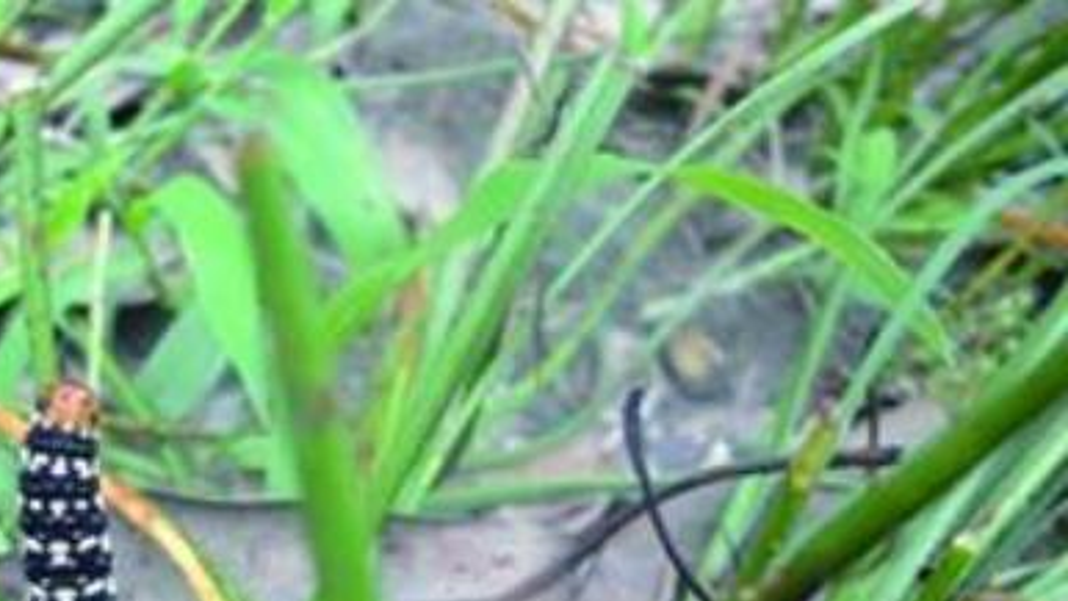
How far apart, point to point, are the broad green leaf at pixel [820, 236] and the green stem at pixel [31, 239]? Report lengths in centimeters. Approx. 7 cm.
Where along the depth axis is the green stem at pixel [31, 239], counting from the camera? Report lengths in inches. Approx. 12 in.
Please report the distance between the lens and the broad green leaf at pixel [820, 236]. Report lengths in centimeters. Approx. 30 cm.
